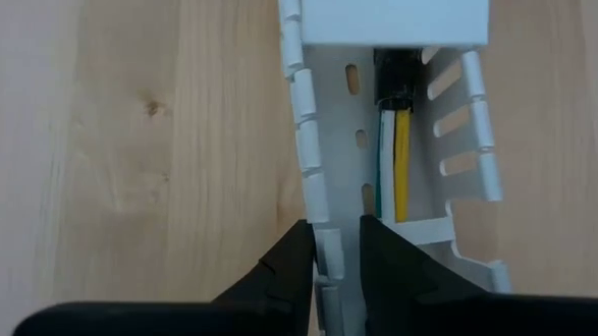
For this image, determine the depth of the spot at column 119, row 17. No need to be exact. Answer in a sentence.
The spot at column 119, row 17 lies at roughly 143 millimeters from the camera.
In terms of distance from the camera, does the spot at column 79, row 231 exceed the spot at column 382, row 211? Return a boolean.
true
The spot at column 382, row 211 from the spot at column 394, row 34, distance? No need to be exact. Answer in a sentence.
The actual distance between the spot at column 382, row 211 and the spot at column 394, row 34 is close to 54 millimeters.
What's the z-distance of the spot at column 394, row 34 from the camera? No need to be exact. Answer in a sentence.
In camera coordinates, the spot at column 394, row 34 has a depth of 90 millimeters.
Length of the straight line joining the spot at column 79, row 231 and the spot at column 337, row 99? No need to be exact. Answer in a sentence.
Going straight from the spot at column 79, row 231 to the spot at column 337, row 99 covers 112 millimeters.
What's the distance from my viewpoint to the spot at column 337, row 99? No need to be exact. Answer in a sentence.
The image puts the spot at column 337, row 99 at a depth of 118 millimeters.
